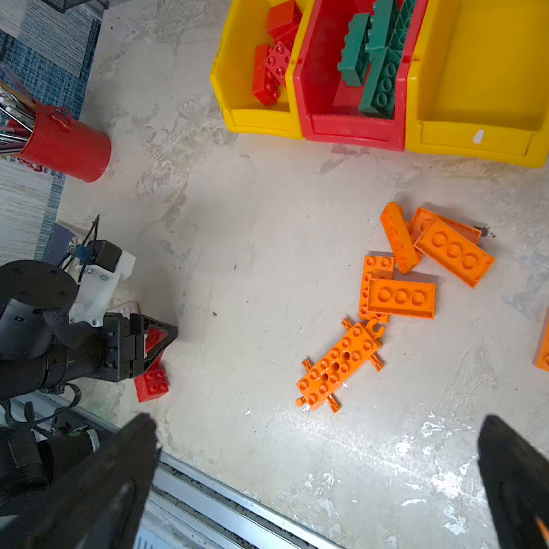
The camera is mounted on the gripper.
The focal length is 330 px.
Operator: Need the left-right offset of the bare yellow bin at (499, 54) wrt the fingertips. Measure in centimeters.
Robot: Right by 18.7 centimeters
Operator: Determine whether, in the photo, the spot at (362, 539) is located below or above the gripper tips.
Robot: Below
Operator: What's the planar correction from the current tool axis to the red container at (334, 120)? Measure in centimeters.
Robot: Right by 2.3 centimeters; up by 4.8 centimeters
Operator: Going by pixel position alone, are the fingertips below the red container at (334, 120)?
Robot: Yes
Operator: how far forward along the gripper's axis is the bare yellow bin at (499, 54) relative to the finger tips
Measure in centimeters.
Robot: 31.5 centimeters
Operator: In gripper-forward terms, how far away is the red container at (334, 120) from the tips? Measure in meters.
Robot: 0.312 meters
